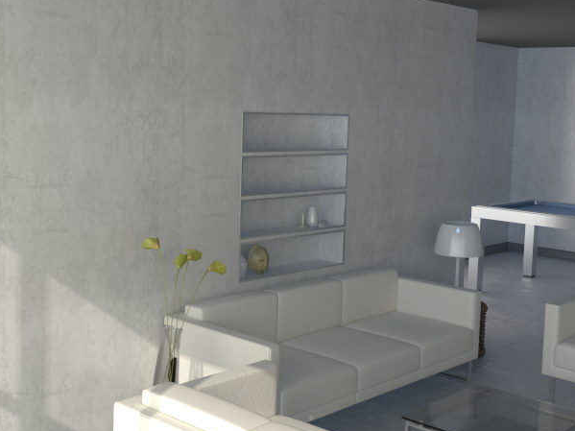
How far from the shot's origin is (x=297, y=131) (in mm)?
5481

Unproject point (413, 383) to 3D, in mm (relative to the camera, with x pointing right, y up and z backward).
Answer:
(795, -1060, -5370)

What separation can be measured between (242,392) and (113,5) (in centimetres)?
195

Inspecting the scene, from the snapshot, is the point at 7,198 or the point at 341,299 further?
the point at 341,299

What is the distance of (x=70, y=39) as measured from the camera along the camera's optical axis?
4018 millimetres

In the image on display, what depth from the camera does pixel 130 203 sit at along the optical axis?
4.37m

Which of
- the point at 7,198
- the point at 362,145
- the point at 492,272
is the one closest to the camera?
the point at 7,198

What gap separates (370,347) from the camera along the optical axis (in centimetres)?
481

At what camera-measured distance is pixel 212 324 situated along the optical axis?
4398mm

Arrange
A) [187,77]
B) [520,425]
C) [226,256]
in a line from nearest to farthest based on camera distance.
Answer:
[520,425] < [187,77] < [226,256]

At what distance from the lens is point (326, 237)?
18.7ft

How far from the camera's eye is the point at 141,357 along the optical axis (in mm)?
4533

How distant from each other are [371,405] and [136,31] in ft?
8.11

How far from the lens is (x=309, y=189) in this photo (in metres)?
5.39

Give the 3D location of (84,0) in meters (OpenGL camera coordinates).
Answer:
(-0.95, 1.01, -4.04)

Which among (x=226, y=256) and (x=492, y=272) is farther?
(x=492, y=272)

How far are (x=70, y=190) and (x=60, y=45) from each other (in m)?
0.68

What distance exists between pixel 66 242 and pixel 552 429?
2521 mm

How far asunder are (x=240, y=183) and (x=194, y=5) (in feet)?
3.38

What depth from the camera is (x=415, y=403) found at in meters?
5.01

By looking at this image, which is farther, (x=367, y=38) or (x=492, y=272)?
(x=492, y=272)

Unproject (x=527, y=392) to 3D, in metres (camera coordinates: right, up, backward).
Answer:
(1.49, -1.10, -5.24)

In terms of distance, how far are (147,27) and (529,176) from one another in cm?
692
